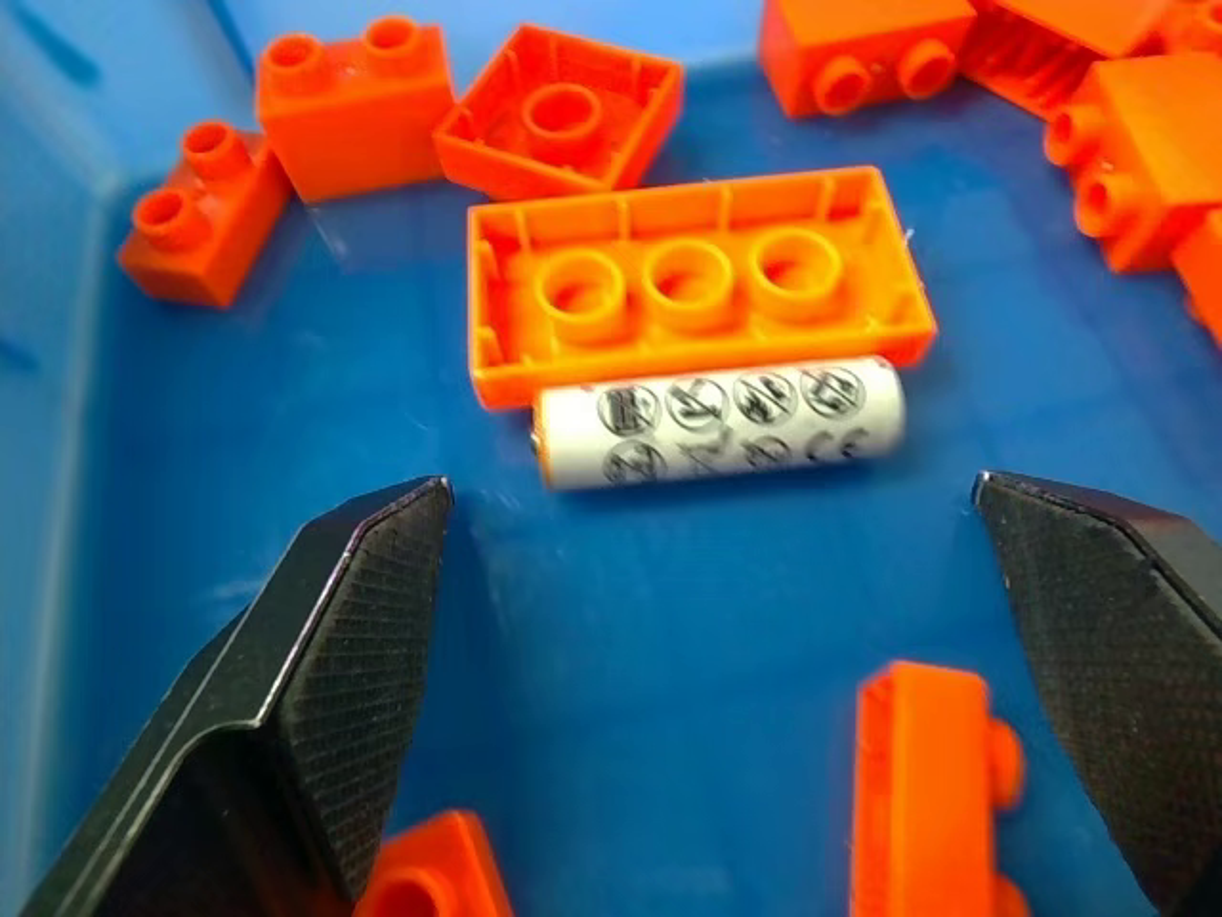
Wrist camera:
<question>Trimming one side off the image so that the orange brick near (350, 113) is cut out, which side goes, the left or right?</question>
<answer>Left</answer>
<question>Of the two ends of the x-interval covering the battery near (808, 415) and the orange brick near (350, 113), which, right or left, is set by the battery near (808, 415)?</question>
<answer>Right</answer>
